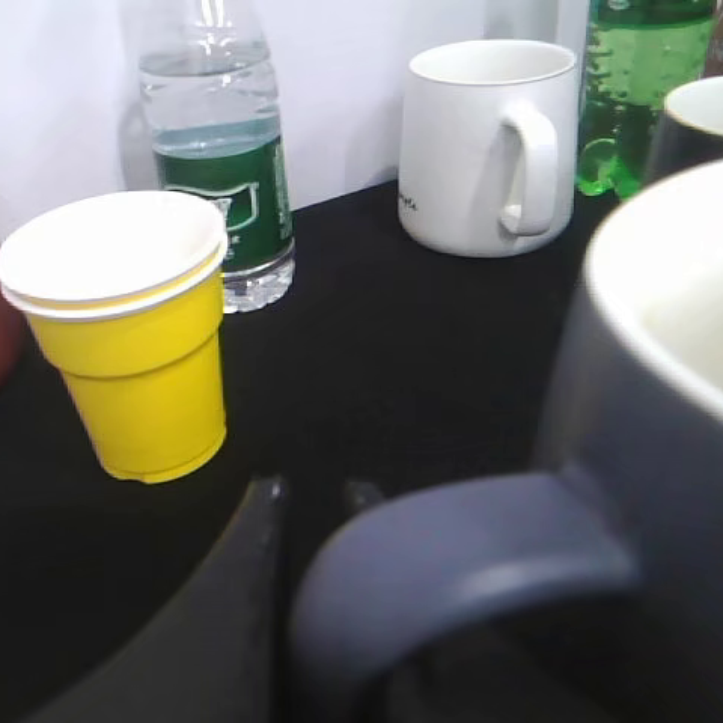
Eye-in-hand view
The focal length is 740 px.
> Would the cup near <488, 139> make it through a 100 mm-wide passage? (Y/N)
Y
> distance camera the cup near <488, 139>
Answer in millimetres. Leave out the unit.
346
